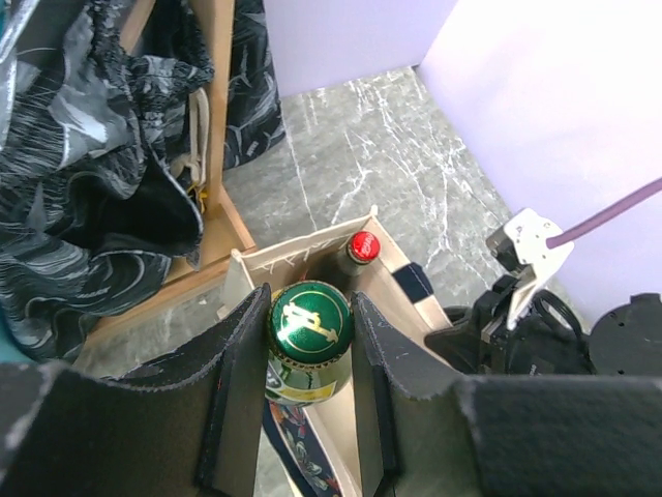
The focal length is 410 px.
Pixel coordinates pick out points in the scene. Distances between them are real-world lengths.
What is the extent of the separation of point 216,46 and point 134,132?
14.8 cm

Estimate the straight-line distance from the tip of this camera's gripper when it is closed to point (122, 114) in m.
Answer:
0.141

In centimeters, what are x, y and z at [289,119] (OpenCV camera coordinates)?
(-7.3, -23.8, 73.3)

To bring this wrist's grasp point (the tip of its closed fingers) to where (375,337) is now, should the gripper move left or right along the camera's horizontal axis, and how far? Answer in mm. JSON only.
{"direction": "right", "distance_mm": 18}

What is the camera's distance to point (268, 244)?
63.6 cm

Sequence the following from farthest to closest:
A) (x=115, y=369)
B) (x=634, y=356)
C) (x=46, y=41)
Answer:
1. (x=115, y=369)
2. (x=634, y=356)
3. (x=46, y=41)

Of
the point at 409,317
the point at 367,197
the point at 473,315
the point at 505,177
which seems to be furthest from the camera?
the point at 505,177

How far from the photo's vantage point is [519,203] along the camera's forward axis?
0.816 metres

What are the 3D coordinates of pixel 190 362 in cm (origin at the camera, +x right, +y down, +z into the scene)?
(-2.6, 2.1, 7.4)

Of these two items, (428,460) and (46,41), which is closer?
(428,460)

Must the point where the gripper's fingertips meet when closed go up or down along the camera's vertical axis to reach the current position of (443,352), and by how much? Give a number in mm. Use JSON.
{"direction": "down", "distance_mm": 79}

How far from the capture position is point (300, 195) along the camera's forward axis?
68.3 cm

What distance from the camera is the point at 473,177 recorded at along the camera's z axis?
31.92 inches

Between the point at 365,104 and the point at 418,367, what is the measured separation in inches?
31.00

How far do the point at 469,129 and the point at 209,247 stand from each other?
59.3cm

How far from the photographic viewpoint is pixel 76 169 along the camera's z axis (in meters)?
0.211

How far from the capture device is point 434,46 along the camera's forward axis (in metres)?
0.844

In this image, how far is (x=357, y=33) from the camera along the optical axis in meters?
0.707

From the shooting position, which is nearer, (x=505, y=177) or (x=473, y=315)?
(x=473, y=315)

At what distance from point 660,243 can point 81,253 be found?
779mm

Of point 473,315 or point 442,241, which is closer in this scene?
point 473,315

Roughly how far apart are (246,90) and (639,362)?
54.5cm

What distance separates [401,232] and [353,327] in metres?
0.607

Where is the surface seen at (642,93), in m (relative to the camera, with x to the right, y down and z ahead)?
(0.452, -0.227, 0.578)

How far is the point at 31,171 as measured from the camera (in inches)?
6.34

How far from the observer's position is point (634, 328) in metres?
0.220

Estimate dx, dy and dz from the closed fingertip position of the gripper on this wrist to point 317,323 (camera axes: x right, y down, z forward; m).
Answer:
(0.003, 0.001, -0.042)
